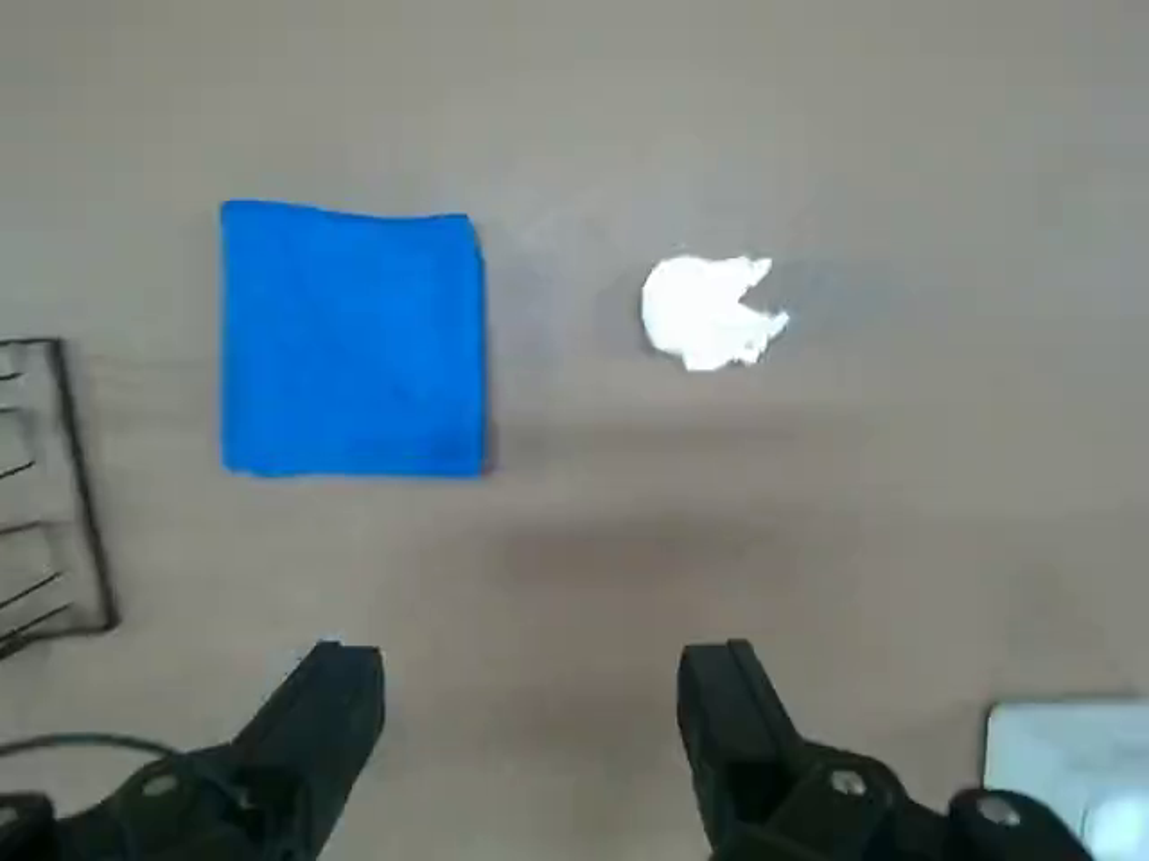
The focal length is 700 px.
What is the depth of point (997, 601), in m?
0.54
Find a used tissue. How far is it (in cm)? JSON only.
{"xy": [713, 314], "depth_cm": 49.5}
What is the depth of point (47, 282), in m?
0.50
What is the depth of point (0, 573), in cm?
53.3
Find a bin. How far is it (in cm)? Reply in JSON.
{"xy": [1072, 763], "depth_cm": 47.9}
